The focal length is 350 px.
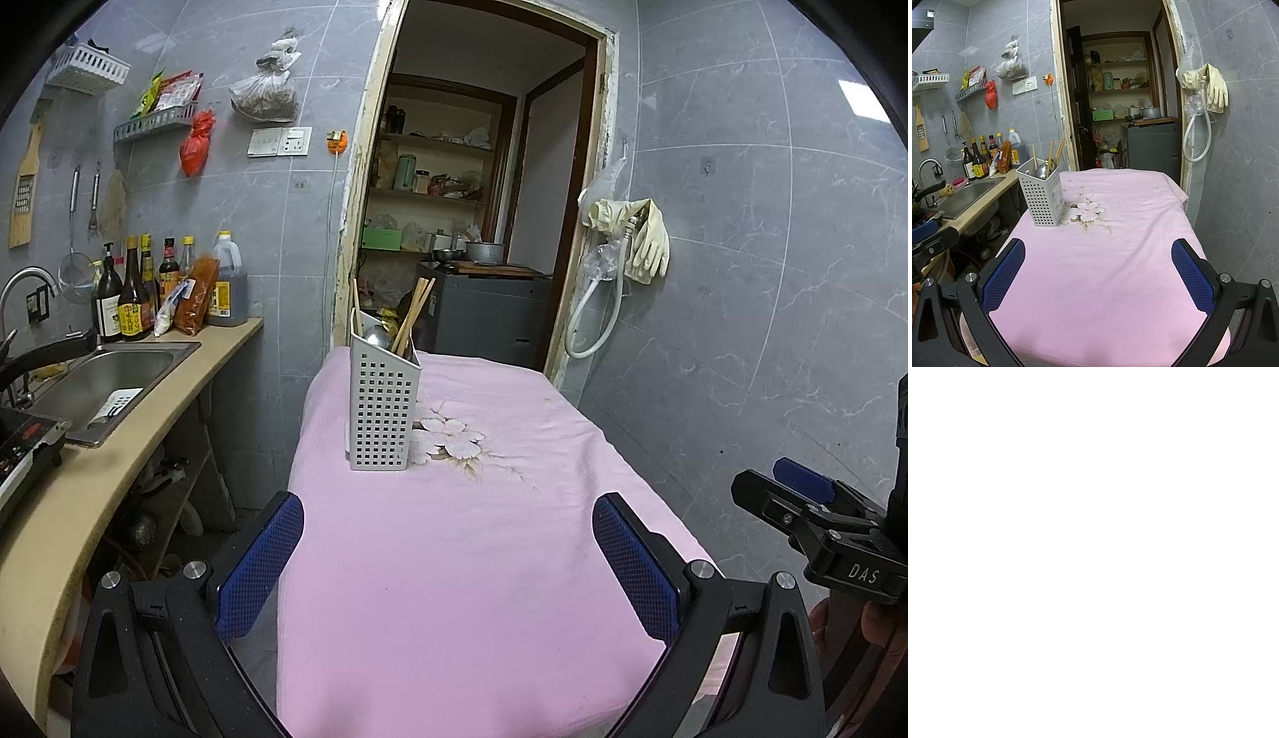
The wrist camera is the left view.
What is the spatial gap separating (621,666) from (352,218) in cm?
102.0

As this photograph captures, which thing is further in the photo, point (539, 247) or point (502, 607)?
point (539, 247)

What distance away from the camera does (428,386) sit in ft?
2.029

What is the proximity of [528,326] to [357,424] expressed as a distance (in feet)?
4.045

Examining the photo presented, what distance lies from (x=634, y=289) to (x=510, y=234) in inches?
47.37

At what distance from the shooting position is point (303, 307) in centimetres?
88.9

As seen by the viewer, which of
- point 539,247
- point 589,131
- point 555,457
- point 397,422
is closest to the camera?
point 397,422

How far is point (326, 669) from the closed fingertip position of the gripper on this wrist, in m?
0.191

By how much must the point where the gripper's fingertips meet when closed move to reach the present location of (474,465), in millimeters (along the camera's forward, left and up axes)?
(319, -35, -56)

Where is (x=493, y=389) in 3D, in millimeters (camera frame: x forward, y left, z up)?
(665, -86, 11)

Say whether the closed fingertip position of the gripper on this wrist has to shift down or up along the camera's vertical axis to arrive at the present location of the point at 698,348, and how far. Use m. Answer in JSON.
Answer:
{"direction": "up", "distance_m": 0.149}

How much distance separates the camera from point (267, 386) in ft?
3.147

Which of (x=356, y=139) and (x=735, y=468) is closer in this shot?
(x=735, y=468)

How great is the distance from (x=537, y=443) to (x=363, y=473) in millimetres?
265

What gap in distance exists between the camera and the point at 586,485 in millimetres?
436

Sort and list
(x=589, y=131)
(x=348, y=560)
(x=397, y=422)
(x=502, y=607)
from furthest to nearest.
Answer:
(x=589, y=131) > (x=397, y=422) > (x=348, y=560) > (x=502, y=607)

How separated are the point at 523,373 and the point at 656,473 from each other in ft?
1.600

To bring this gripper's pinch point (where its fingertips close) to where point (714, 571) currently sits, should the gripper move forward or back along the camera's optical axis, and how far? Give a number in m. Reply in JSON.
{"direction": "back", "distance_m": 0.071}

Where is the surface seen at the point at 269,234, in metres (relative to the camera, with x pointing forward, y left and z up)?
(0.774, 0.480, 0.427)

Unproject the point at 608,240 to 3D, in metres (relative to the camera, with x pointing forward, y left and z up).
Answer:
(0.873, -0.470, 0.451)

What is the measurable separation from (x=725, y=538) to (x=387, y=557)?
761mm

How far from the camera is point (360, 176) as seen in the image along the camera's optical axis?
78.1 centimetres

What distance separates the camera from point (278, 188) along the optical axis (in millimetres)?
722

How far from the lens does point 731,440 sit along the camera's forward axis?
588 mm

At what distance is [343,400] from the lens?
20.60 inches

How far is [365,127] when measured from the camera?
707 millimetres

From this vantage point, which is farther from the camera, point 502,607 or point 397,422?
point 397,422
